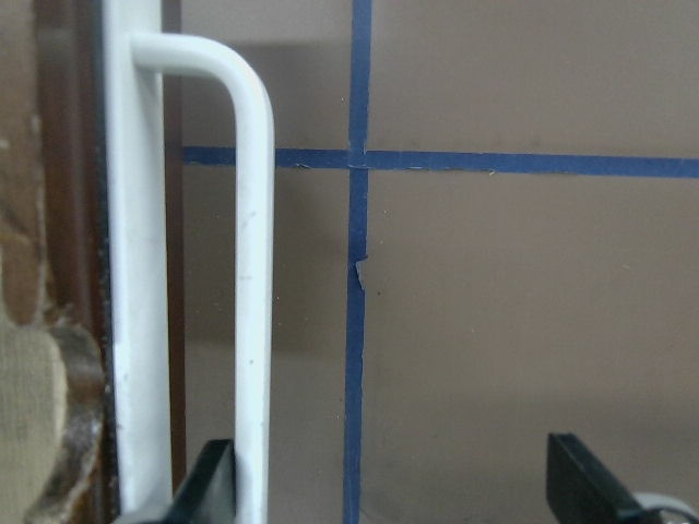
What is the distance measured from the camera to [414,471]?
29.4 cm

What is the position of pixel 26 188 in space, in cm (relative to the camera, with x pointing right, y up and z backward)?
(-8.7, 1.9, -13.2)

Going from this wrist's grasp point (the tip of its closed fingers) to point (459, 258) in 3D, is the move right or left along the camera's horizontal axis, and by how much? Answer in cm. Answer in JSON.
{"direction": "right", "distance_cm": 4.5}

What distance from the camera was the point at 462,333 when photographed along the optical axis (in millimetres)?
279

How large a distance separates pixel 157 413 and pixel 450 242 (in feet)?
0.552

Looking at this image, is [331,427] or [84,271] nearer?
[84,271]

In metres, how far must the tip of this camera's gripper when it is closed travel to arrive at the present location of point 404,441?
0.141

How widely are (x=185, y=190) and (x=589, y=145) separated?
0.215 m

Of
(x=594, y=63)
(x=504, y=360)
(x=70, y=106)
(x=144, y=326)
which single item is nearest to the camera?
(x=70, y=106)

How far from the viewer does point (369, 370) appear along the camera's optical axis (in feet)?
0.939

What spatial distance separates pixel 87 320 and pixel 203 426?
178 millimetres

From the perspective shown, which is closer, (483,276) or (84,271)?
(84,271)

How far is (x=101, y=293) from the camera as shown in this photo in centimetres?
14.2

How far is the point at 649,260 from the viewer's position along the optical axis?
0.265 metres

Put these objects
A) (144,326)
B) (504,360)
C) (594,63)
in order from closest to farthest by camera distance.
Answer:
(144,326)
(594,63)
(504,360)

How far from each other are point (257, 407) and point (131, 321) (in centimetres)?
4.7

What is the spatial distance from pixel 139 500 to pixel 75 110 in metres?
0.116

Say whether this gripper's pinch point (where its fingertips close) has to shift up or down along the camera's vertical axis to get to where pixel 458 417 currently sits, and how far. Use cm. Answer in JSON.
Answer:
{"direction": "down", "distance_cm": 3.0}

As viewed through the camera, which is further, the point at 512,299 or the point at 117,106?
the point at 512,299

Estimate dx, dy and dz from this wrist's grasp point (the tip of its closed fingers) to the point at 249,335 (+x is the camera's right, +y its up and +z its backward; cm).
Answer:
(-4.5, 3.6, -0.1)

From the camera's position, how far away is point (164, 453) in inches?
6.58

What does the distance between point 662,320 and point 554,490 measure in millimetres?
170

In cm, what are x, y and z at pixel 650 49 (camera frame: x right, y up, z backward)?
(14.6, 10.3, -24.8)

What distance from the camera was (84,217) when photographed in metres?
0.138

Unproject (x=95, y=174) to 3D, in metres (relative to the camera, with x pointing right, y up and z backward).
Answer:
(-0.071, 0.023, -0.138)

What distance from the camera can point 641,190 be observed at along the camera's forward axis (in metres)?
0.259

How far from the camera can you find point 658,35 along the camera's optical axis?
24.7 cm
